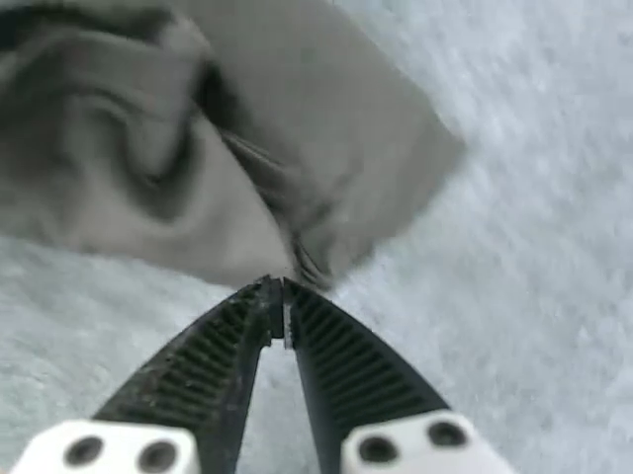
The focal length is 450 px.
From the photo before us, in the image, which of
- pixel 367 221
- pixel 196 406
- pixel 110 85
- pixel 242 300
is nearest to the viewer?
pixel 196 406

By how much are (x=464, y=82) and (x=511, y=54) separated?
20 mm

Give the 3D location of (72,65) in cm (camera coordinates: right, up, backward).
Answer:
(-7.8, 5.4, -14.7)

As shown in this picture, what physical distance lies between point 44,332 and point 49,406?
3.9cm

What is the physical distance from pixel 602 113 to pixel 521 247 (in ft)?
0.204

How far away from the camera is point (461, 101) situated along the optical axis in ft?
0.571

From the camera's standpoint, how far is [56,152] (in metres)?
0.153

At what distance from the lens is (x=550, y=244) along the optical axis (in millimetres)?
199

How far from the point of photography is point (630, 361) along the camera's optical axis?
22.4 centimetres

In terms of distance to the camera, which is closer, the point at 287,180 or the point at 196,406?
the point at 196,406

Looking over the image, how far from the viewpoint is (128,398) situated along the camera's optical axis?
0.269 ft

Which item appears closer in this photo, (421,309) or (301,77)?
(301,77)

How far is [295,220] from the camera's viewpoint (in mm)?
176

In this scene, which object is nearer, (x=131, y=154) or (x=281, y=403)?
(x=131, y=154)

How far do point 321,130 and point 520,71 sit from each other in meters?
0.079

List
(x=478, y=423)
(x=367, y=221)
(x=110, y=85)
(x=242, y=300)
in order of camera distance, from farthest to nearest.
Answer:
(x=478, y=423), (x=367, y=221), (x=110, y=85), (x=242, y=300)

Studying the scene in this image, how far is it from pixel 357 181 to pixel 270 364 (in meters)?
0.095

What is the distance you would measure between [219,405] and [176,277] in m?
0.113

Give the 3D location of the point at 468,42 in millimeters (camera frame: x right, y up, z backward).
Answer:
(58, 69, -167)

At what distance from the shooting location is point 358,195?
0.178 m

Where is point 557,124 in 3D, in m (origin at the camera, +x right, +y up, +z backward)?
(0.099, 0.042, -0.180)

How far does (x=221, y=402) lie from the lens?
85 millimetres

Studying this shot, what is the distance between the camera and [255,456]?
8.81 inches
